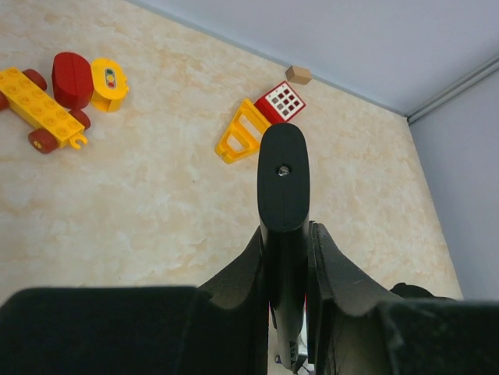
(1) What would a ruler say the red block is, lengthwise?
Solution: 71 millimeters
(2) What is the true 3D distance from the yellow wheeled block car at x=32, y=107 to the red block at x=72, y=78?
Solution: 60 millimeters
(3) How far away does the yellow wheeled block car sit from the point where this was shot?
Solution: 366 millimeters
